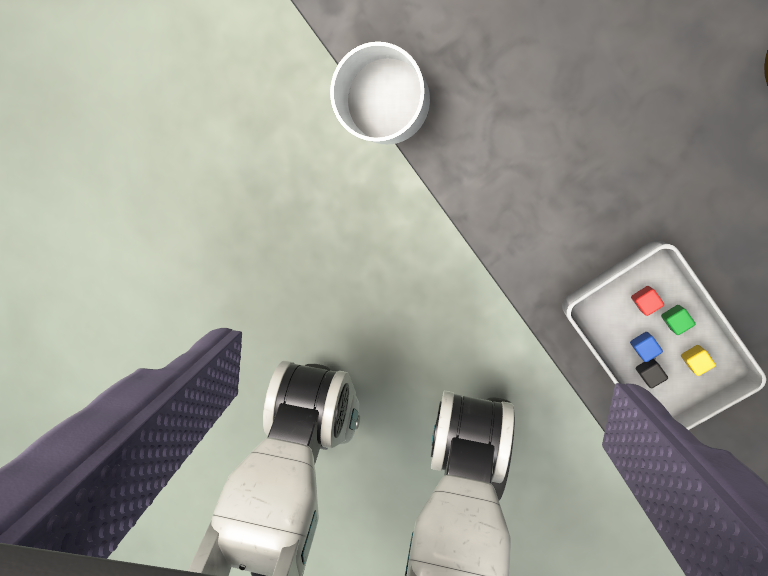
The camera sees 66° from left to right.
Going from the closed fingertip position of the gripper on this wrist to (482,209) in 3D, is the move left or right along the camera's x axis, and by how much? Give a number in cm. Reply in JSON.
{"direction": "right", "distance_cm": 6.4}

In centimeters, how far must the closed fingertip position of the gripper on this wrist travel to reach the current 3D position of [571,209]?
29.3

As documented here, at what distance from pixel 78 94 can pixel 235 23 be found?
1.312 feet

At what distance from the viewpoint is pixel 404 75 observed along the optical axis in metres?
0.45

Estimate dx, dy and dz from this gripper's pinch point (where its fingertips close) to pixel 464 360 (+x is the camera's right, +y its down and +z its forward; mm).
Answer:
(164, 125, 1088)

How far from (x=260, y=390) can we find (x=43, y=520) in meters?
1.32

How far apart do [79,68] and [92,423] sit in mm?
1419

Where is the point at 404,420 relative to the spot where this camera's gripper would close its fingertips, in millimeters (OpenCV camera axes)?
(34, 268, 1137)

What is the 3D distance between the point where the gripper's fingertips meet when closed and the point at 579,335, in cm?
29.8

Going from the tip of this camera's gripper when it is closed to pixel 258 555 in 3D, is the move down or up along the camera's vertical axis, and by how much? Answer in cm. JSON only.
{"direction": "down", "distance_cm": 30.0}

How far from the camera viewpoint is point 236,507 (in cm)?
74.6

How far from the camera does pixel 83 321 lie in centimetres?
142.0

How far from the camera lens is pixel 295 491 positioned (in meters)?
0.76

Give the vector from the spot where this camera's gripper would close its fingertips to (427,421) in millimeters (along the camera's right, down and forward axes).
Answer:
(86, 269, 1129)

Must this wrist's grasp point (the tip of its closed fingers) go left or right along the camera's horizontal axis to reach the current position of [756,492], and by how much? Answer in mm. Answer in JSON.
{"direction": "right", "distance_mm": 72}

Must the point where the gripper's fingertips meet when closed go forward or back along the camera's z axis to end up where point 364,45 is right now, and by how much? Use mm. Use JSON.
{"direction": "forward", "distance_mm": 196}

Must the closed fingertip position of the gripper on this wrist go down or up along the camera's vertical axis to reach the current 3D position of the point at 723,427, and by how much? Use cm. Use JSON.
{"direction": "down", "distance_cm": 7.5}

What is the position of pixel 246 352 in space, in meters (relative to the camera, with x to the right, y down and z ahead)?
(-0.321, 0.151, 1.369)

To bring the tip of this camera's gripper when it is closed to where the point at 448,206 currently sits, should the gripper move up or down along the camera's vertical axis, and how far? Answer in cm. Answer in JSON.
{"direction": "up", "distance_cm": 9.9}

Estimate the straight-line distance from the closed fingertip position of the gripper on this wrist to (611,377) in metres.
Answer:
0.28
